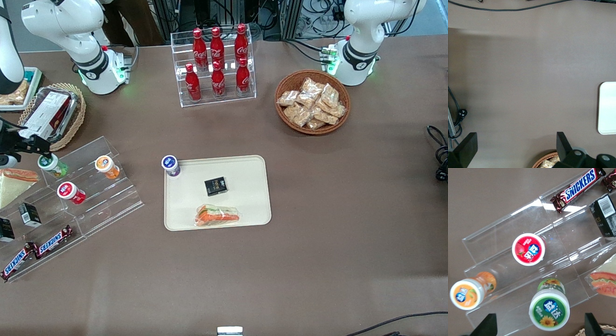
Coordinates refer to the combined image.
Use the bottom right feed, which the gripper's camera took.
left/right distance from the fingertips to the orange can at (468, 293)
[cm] left 13.8
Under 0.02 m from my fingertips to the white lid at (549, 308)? no
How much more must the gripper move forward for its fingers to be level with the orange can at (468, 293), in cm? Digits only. 10.9
